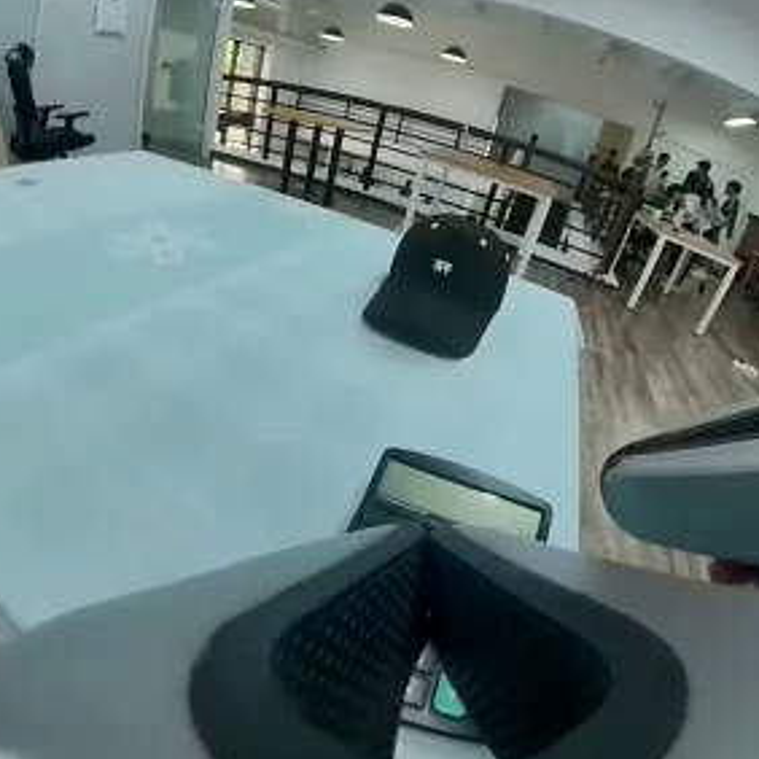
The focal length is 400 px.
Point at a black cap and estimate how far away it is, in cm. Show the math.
Position in the image: (437, 286)
Endpoints: (393, 258), (496, 312)
Apparent size = √((496 − 393)² + (312 − 258)²) = 116 px
Physical size ≈ 15.0 cm
Depth = focal length × physical size / apparent size = 400 × 15.0 / 116 = 51.7 cm
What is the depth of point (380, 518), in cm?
24.0
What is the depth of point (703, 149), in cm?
458.5
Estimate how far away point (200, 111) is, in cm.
392.6
